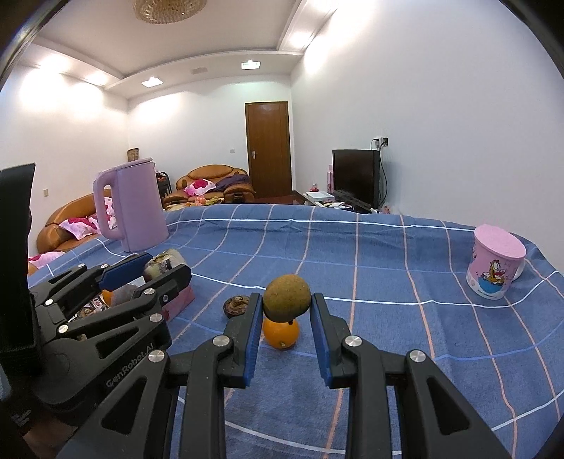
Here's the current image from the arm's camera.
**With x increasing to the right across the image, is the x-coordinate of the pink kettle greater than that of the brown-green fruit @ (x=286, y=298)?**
no

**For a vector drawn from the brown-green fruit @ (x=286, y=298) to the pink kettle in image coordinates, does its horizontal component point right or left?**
left

